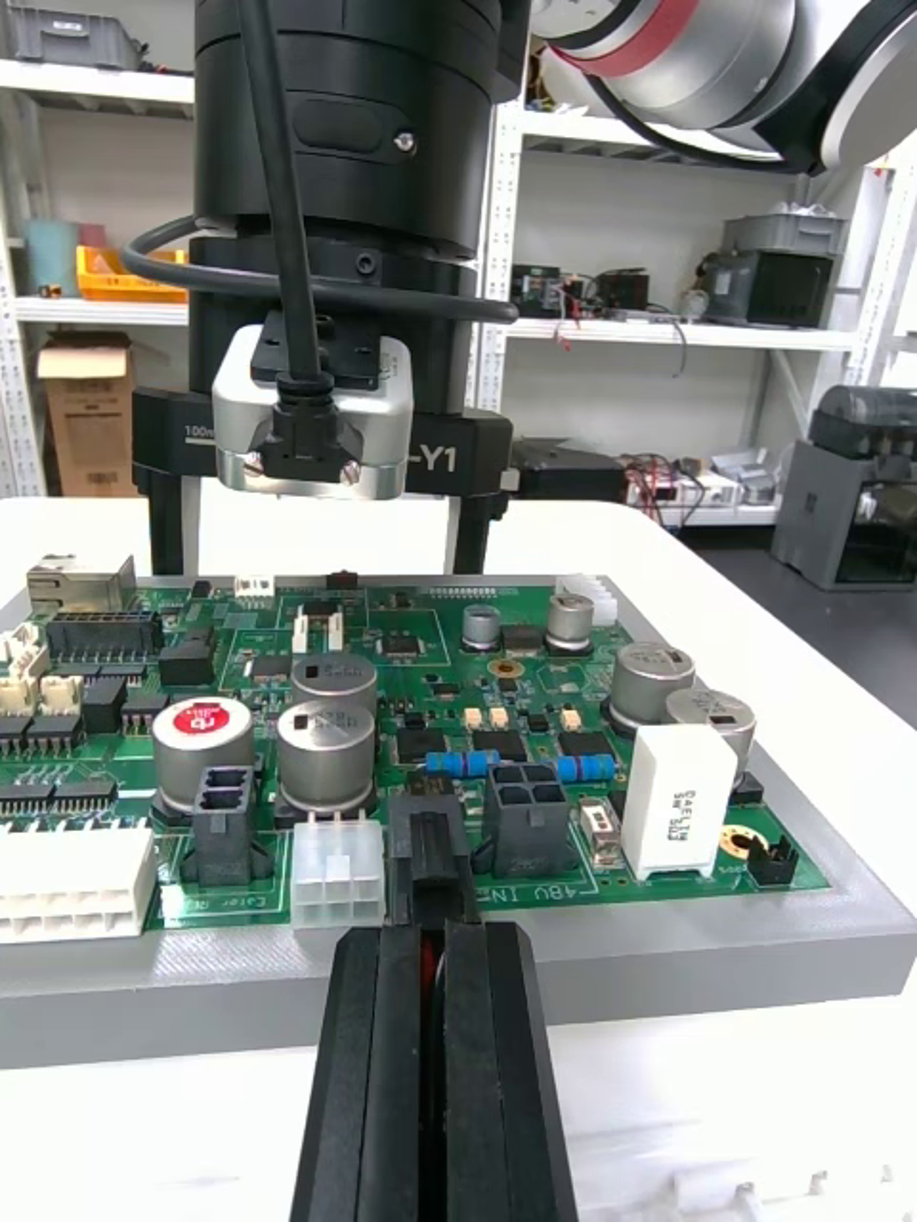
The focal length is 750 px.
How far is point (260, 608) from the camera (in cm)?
23.7
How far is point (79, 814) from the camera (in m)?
0.146
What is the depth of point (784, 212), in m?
2.479
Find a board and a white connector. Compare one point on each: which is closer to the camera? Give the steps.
Board: pixel (438, 617), depth ≈ 24.0 cm
White connector: pixel (100, 881), depth ≈ 11.4 cm
Comparison: 11.4 < 24.0
Closer to the camera: white connector
